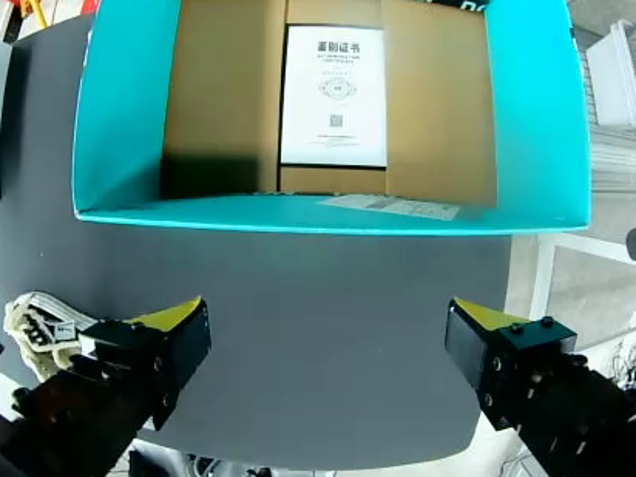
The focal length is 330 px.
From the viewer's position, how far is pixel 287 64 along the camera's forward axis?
32.4cm

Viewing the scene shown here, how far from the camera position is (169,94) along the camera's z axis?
0.330 m

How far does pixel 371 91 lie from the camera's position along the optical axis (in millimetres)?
327

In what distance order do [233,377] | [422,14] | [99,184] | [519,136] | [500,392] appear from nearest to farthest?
[500,392] < [99,184] < [519,136] < [422,14] < [233,377]

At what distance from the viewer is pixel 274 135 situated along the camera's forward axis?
0.338 meters

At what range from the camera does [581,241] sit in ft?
1.940

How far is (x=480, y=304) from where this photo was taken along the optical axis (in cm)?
36.2

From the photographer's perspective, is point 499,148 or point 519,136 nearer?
point 519,136

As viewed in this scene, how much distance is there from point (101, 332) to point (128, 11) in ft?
0.968

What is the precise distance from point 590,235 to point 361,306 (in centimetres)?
66.3

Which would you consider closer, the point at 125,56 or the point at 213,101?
the point at 125,56

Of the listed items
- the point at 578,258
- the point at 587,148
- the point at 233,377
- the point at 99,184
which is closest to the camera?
the point at 587,148

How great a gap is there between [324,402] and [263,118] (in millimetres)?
354

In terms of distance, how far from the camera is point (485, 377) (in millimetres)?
84

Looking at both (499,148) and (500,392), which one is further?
(499,148)

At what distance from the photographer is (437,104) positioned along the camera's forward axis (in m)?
0.326

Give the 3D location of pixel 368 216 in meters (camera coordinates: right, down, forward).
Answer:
(0.034, -0.015, 0.221)

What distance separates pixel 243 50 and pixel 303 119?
112mm

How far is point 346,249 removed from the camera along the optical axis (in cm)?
35.4

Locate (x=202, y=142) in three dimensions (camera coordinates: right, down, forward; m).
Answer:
(-0.130, -0.104, 0.339)

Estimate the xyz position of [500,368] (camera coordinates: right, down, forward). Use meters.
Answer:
(0.049, 0.038, 0.075)

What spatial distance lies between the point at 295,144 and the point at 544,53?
0.903 ft

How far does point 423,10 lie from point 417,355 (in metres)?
0.423
